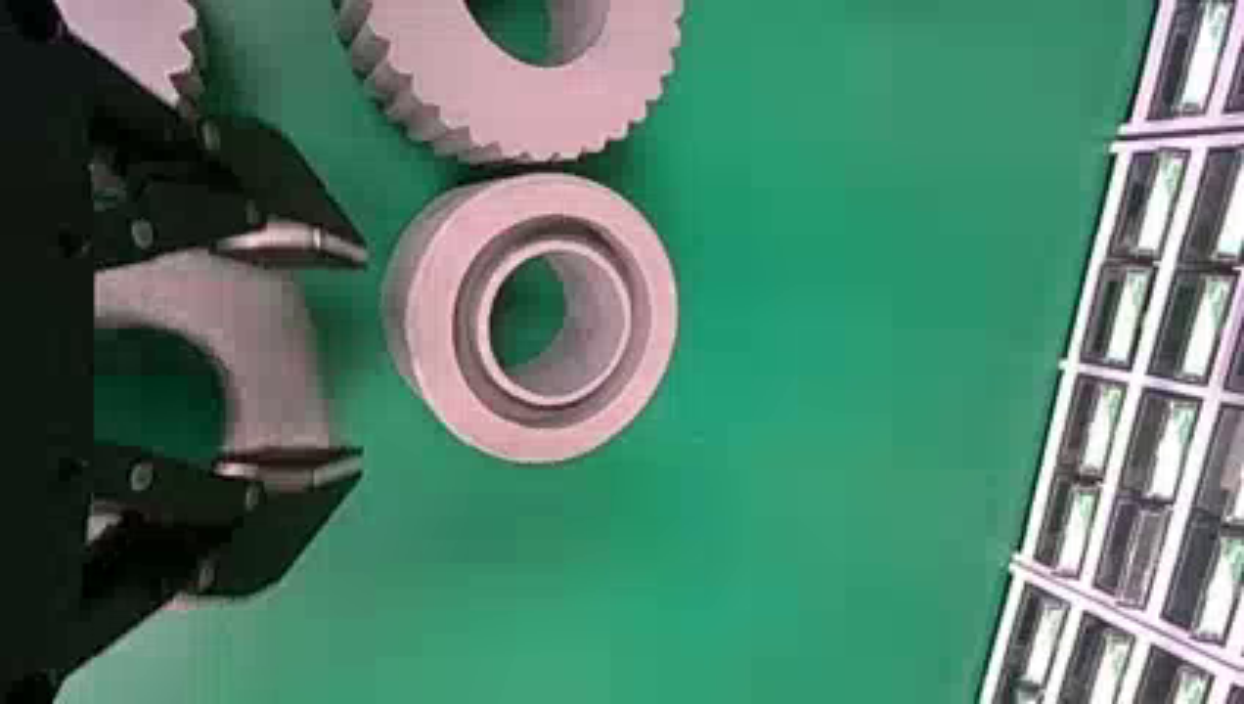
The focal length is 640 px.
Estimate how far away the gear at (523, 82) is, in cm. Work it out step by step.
Real size ≈ 9.4 cm
Endpoints: (368, 82), (661, 82)
Size in the image = 661 − 368 = 293 px
Depth = focal length × real size / size in the image = 640 × 9.4 / 293 = 20.5 cm
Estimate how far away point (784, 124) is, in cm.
31.0
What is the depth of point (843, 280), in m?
0.350
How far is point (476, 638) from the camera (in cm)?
27.8
